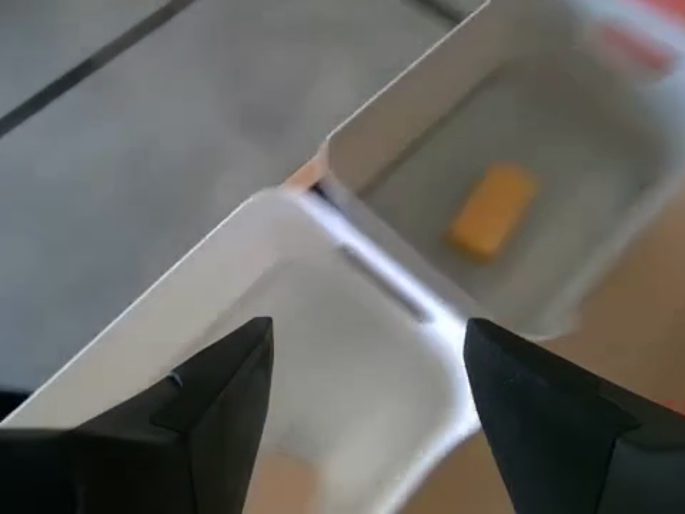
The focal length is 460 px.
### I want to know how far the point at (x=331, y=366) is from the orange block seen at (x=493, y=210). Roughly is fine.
Best guess: 13 centimeters.

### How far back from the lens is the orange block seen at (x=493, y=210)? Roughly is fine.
It's about 28 centimeters away.

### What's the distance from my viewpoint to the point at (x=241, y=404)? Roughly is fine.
Approximately 8 centimeters.

